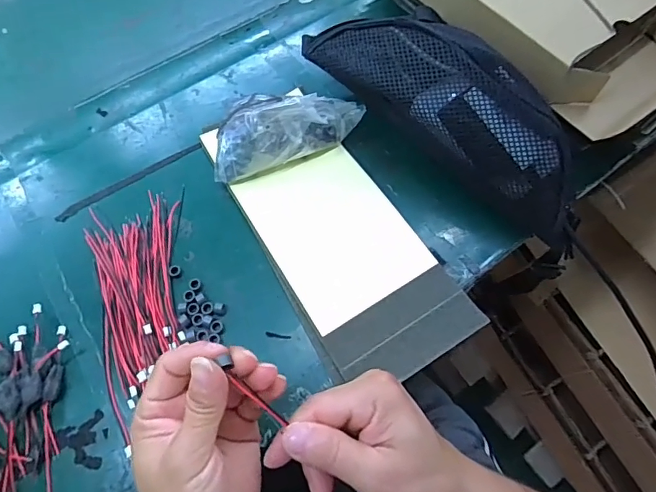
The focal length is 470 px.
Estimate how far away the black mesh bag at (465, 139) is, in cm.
43.5
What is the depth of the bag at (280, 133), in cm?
45.8
